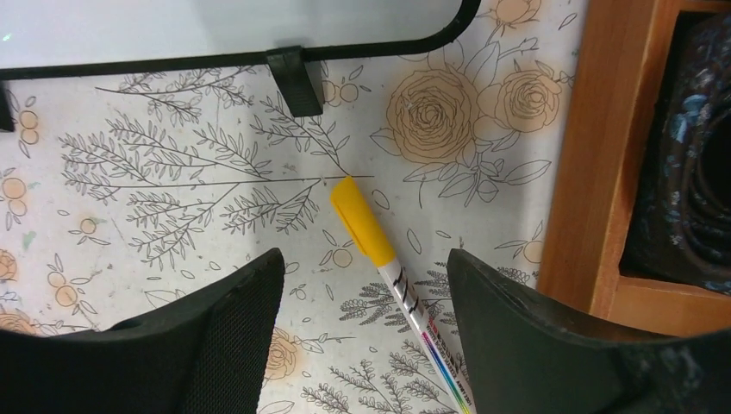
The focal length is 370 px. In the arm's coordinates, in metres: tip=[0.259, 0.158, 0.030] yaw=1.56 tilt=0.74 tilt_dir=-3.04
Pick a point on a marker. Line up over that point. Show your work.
Marker: pixel (346, 197)
Going straight down, the gripper lands at: (372, 245)
Offset right in the image: about -0.012 m
Offset up in the image: about 0.022 m
Image right, in the arm's axes = (cos(yaw), sin(yaw)) = (cos(1.56), sin(1.56)) = (0.011, 1.000)
Image up, in the arm's axes = (-sin(yaw), cos(yaw)) = (-1.000, 0.011)
Move = offset right * image right + offset up * image up = -0.012 * (0.011, 1.000) + 0.022 * (-1.000, 0.011) = (-0.022, -0.012) m
New position = tip + move = (0.259, 0.158) + (-0.022, -0.012) = (0.237, 0.146) m
Distance to move = sqrt((-0.022)^2 + (-0.012)^2) = 0.025 m
Already lined up (within 0.02 m)? 0.025 >= 0.02, so no
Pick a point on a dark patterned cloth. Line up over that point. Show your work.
Dark patterned cloth: pixel (678, 237)
Going straight down, the gripper lands at: (372, 245)
Offset right in the image: about 0.086 m
Offset up in the image: about 0.019 m
Image right, in the arm's axes = (cos(yaw), sin(yaw)) = (cos(1.56), sin(1.56)) = (0.011, 1.000)
Image up, in the arm's axes = (-sin(yaw), cos(yaw)) = (-1.000, 0.011)
Move = offset right * image right + offset up * image up = 0.086 * (0.011, 1.000) + 0.019 * (-1.000, 0.011) = (-0.018, 0.086) m
New position = tip + move = (0.259, 0.158) + (-0.018, 0.086) = (0.241, 0.244) m
Distance to move = sqrt((-0.018)^2 + 0.086^2) = 0.088 m
Already lined up (within 0.02 m)? 0.088 >= 0.02, so no
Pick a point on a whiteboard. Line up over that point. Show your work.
Whiteboard: pixel (57, 32)
Going straight down, the gripper lands at: (372, 245)
Offset right in the image: about -0.148 m
Offset up in the image: about 0.099 m
Image right, in the arm's axes = (cos(yaw), sin(yaw)) = (cos(1.56), sin(1.56)) = (0.011, 1.000)
Image up, in the arm's axes = (-sin(yaw), cos(yaw)) = (-1.000, 0.011)
Move = offset right * image right + offset up * image up = -0.148 * (0.011, 1.000) + 0.099 * (-1.000, 0.011) = (-0.101, -0.147) m
New position = tip + move = (0.259, 0.158) + (-0.101, -0.147) = (0.158, 0.011) m
Distance to move = sqrt((-0.101)^2 + (-0.147)^2) = 0.178 m
Already lined up (within 0.02 m)? 0.178 >= 0.02, so no
